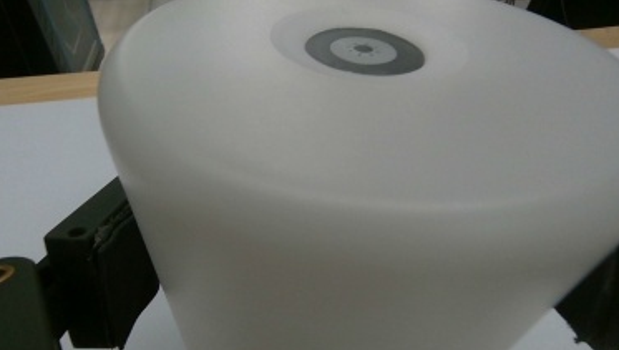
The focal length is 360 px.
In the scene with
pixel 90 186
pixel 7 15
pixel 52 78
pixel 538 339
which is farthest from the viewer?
pixel 7 15

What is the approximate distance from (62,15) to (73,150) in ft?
4.487

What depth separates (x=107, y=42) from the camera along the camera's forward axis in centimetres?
188.5

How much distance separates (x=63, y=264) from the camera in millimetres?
64

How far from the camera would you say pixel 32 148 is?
0.220 meters

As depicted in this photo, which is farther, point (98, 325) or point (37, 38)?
point (37, 38)

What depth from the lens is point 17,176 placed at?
0.201 meters

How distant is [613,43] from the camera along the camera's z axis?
0.435 m

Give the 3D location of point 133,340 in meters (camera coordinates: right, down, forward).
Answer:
(-0.069, 0.065, 0.138)

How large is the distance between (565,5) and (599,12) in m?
0.132

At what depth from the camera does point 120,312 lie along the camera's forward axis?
0.072 m

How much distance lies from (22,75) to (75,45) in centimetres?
42.2

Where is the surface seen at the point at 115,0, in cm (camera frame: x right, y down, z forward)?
(-133.1, -119.5, 238.7)

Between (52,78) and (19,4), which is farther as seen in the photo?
(19,4)

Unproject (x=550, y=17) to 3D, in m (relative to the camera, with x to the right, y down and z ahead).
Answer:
(0.791, -0.520, 1.203)

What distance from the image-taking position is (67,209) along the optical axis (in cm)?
18.5

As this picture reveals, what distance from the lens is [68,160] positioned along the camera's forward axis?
8.40 inches

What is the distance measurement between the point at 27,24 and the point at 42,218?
111.7 cm

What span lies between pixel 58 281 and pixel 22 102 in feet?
0.966

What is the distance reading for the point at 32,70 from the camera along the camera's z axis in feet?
3.332

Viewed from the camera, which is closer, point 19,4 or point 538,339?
point 538,339

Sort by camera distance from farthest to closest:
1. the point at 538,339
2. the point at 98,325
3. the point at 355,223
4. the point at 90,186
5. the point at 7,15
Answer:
the point at 7,15 → the point at 90,186 → the point at 538,339 → the point at 98,325 → the point at 355,223

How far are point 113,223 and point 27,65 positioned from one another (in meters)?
1.227
